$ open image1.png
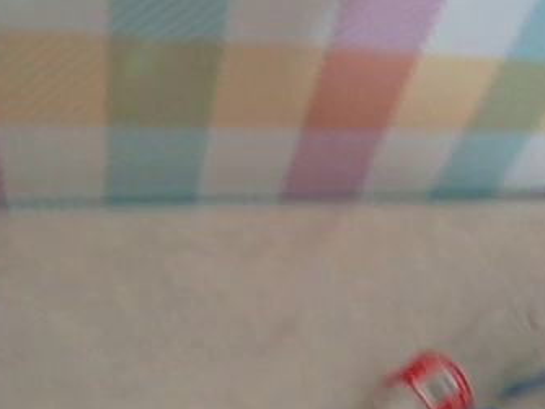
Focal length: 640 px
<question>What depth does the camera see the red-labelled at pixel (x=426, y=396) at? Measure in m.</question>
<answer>0.455</answer>
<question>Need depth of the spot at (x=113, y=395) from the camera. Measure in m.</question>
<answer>0.472</answer>
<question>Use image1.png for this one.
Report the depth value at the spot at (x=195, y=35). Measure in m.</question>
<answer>0.506</answer>
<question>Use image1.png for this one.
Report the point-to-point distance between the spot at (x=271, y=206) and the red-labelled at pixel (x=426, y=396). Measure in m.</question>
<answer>0.255</answer>
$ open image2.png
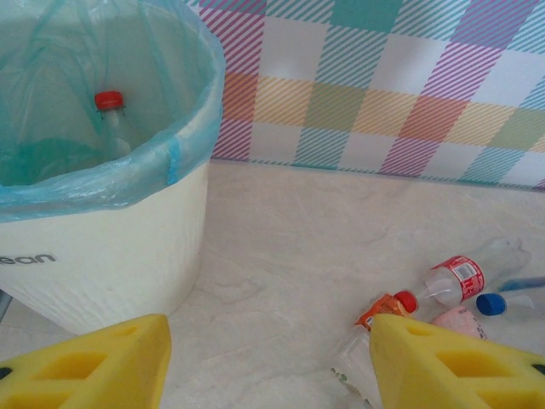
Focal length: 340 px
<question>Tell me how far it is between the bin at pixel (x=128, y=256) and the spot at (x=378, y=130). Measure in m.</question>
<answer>0.485</answer>
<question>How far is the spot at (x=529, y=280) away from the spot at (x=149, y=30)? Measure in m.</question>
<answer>0.602</answer>
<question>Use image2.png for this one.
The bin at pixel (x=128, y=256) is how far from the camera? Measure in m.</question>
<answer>0.260</answer>
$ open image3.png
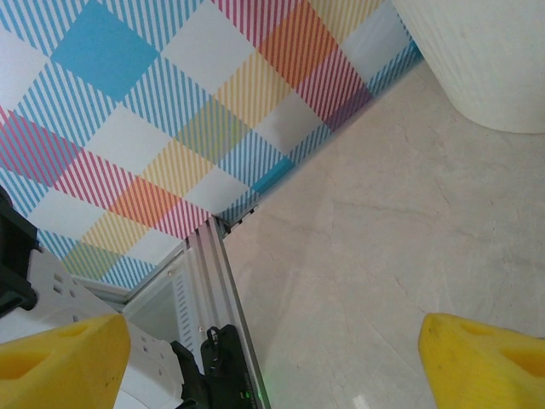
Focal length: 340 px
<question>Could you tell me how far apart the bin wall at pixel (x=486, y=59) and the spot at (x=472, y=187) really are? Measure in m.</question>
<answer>0.137</answer>
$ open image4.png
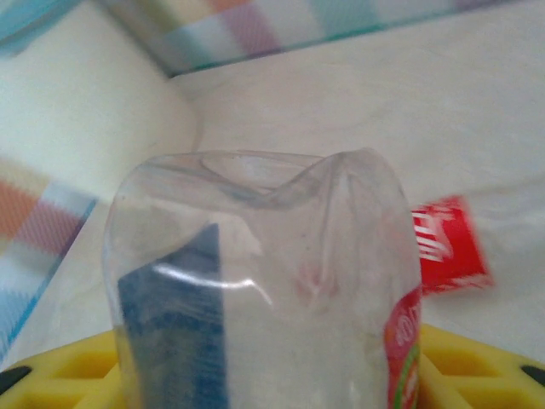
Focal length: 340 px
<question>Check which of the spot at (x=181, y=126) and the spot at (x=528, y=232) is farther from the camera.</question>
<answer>spot at (x=181, y=126)</answer>
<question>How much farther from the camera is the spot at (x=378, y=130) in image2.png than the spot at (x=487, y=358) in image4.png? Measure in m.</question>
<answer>0.528</answer>
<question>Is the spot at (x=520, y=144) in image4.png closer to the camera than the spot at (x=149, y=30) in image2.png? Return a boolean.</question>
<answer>true</answer>
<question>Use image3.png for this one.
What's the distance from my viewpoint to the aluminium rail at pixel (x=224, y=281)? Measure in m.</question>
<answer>0.542</answer>
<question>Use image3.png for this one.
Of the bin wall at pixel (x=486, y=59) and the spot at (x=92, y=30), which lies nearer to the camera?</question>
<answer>bin wall at pixel (x=486, y=59)</answer>
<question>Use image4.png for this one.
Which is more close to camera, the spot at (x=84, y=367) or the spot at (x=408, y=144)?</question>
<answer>spot at (x=84, y=367)</answer>
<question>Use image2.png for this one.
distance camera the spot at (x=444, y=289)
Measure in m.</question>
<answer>0.454</answer>
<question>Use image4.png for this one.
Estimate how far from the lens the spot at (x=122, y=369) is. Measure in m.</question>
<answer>0.063</answer>
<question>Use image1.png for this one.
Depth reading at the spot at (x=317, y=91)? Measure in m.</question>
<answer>0.575</answer>
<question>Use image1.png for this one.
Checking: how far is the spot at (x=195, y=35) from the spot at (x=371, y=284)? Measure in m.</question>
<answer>0.271</answer>
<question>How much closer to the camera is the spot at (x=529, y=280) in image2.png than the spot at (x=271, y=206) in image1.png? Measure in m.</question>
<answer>0.148</answer>
